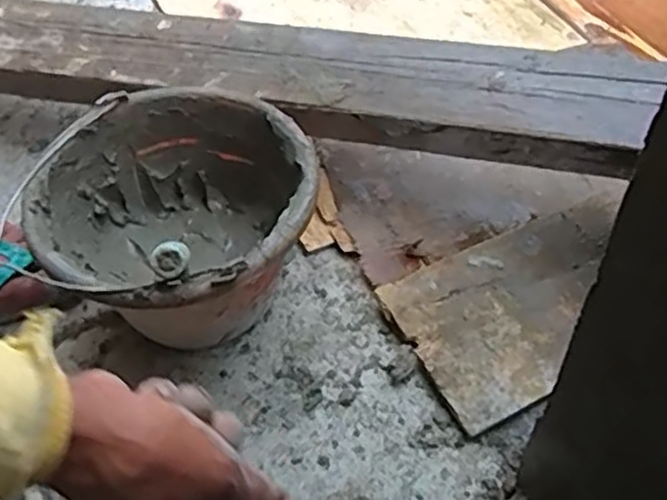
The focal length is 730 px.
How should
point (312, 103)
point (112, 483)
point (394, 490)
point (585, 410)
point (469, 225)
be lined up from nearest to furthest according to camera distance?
point (112, 483)
point (585, 410)
point (394, 490)
point (312, 103)
point (469, 225)

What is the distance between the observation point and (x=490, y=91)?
2.263 feet

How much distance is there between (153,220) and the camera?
756mm

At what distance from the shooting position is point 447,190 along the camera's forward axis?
82.3 centimetres

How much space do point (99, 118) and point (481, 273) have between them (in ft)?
1.322

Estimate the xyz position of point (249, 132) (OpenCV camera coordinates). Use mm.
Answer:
(-80, -112, 688)

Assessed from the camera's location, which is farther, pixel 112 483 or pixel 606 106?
pixel 606 106

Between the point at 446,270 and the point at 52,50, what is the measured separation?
1.594ft

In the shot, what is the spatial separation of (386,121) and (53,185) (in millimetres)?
312

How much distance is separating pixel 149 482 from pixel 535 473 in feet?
1.089

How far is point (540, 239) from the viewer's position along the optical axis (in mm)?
762

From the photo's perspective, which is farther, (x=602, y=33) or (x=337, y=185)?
(x=602, y=33)

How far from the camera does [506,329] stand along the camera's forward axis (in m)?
0.699

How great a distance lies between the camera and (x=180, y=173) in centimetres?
74.8

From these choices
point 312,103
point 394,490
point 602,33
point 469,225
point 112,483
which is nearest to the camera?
point 112,483

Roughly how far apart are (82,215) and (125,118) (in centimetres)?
10.0

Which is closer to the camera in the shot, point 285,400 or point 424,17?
point 285,400

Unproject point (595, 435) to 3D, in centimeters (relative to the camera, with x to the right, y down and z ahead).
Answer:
(15.1, 10.7, 41.8)

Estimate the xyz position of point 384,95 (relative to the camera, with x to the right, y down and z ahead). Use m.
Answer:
(0.050, -0.152, 0.705)

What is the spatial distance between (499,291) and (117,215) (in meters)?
0.389

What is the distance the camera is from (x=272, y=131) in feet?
2.207

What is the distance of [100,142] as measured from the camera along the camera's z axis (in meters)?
0.691

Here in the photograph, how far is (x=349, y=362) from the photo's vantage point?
2.297 ft
